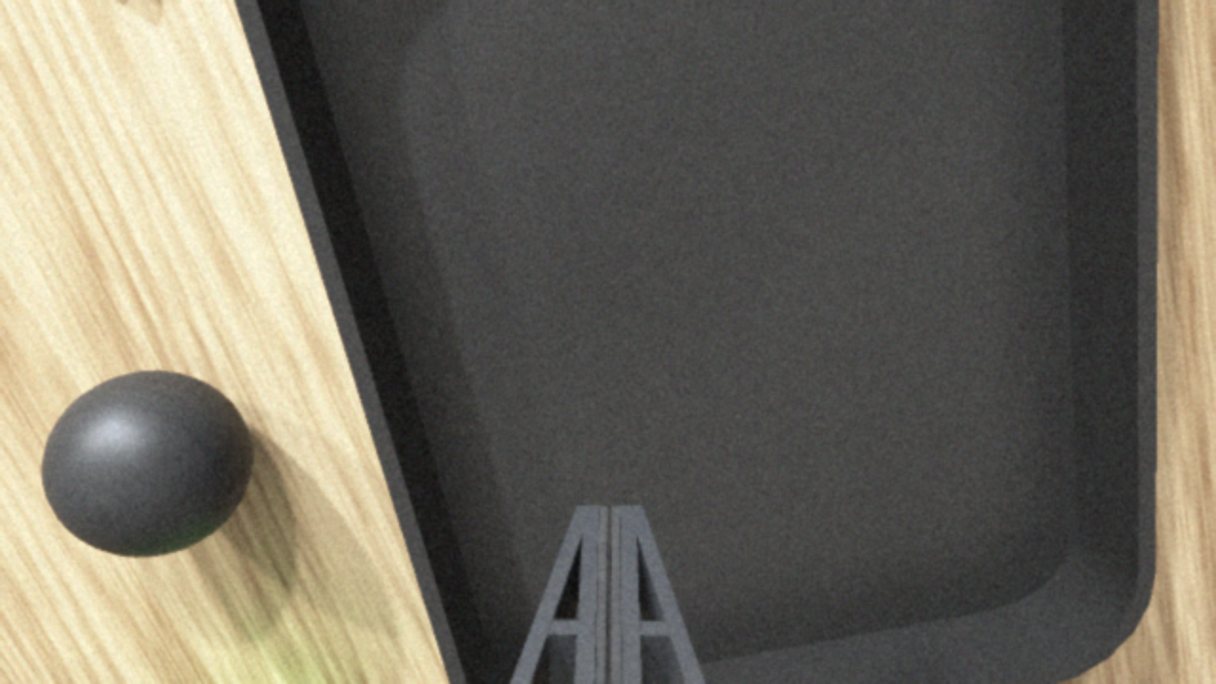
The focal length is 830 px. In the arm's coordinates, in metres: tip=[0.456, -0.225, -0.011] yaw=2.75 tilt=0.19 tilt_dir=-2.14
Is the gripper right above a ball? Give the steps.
Ball: at (147, 464)
Where the gripper would land: (601, 395)
Offset right in the image ≈ -0.089 m
Offset up in the image ≈ -0.002 m
Image right, in the arm's axes = (cos(yaw), sin(yaw)) = (cos(2.75), sin(2.75)) = (-0.924, 0.382)
Image up, in the arm's axes = (-sin(yaw), cos(yaw)) = (-0.382, -0.924)
Move = offset right × image right + offset up × image up = -0.089 × (-0.924, 0.382) + (-0.002) × (-0.382, -0.924) = (0.083, -0.032) m
New position = tip + move = (0.456, -0.225) + (0.083, -0.032) = (0.539, -0.257) m
Length of the move = √(0.083² + (-0.032)²) = 0.089 m
Lined up (within 0.02 m)? 0.089 ≥ 0.02, so no
